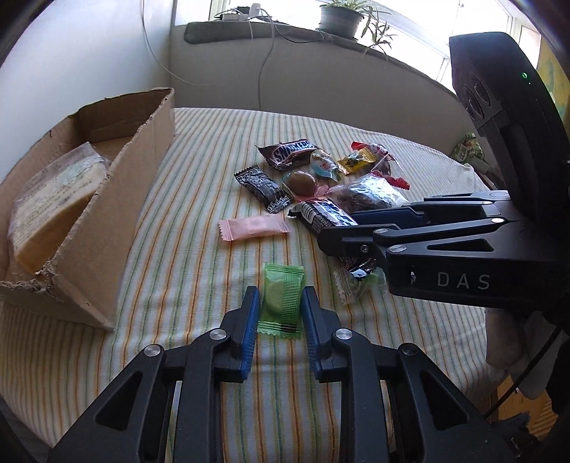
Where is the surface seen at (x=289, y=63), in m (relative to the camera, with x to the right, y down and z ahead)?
(0.025, -0.502, 0.489)

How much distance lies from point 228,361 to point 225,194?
13.8 centimetres

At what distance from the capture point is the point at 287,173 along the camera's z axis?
20.8 centimetres

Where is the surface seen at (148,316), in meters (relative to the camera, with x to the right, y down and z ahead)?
(-0.075, 0.045, 0.102)

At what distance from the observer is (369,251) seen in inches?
4.26

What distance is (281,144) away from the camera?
0.210m

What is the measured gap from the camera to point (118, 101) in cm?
18.1

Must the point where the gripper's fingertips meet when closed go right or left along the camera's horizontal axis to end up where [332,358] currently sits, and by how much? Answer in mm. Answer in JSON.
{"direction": "right", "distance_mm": 19}

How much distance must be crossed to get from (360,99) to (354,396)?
0.765 metres

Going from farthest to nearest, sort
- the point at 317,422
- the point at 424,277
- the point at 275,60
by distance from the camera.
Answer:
the point at 275,60 → the point at 317,422 → the point at 424,277

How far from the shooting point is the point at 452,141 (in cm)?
68.5

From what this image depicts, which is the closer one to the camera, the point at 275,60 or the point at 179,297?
the point at 179,297

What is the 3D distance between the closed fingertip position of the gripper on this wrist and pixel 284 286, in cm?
0.9

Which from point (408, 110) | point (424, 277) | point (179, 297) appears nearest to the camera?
point (424, 277)

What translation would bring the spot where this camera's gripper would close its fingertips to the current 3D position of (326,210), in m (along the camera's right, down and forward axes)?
(0.033, -0.053, 0.023)

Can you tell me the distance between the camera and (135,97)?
18.7 cm

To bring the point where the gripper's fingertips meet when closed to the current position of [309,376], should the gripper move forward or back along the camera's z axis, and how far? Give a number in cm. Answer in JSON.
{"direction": "back", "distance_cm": 3.2}

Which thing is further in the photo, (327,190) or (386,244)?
(327,190)

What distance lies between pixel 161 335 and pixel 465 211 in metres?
0.190

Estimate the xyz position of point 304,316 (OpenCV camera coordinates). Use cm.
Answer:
(1.2, 3.9, 10.1)

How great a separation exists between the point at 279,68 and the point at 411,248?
2.162 feet

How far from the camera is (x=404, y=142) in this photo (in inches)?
13.66

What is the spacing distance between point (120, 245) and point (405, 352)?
0.156m

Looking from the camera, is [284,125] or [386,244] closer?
[386,244]

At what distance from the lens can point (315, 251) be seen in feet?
0.498

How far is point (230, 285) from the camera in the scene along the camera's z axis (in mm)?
125

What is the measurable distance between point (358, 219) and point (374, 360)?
11.2 cm
